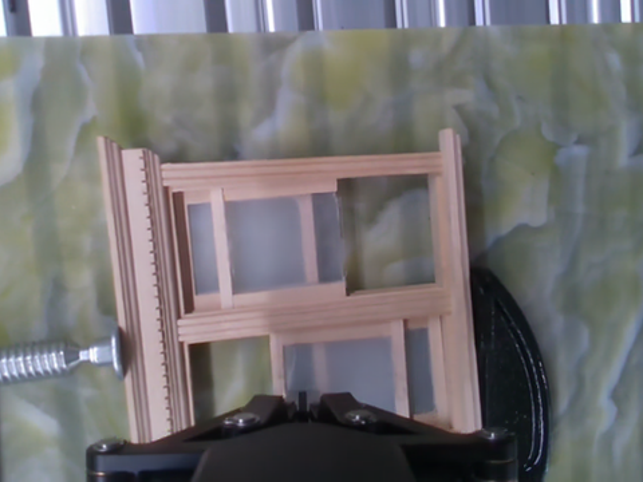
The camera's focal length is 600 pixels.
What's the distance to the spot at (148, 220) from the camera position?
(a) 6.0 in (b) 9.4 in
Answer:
b
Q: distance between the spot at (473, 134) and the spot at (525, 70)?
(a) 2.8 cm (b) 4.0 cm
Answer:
b
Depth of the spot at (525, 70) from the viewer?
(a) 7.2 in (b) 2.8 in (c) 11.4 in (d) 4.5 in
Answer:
c
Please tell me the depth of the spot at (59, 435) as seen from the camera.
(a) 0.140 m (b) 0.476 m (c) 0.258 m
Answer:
c
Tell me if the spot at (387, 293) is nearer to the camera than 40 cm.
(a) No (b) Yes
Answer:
b
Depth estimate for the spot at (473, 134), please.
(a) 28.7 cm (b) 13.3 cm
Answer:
a
